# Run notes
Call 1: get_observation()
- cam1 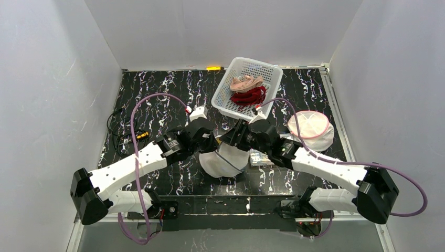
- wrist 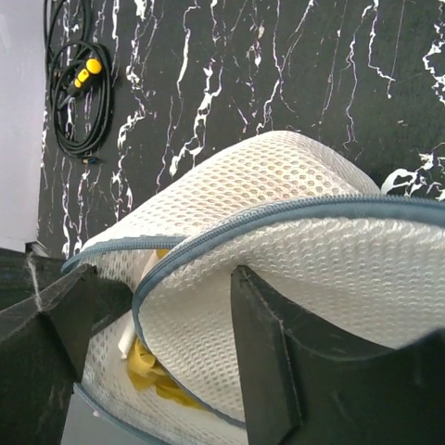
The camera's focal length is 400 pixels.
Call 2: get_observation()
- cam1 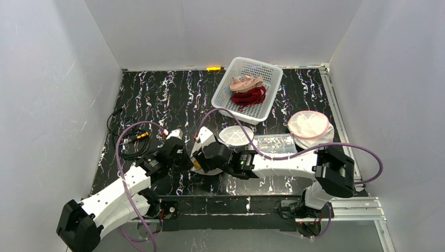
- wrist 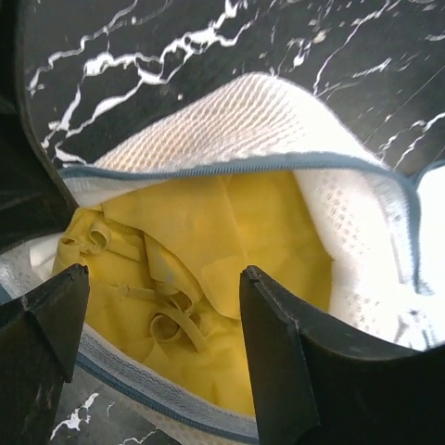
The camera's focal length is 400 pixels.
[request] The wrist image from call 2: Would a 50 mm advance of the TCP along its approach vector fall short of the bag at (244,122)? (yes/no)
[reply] yes
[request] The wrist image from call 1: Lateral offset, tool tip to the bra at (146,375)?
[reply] left by 8 mm
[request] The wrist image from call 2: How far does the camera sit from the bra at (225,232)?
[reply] 189 mm
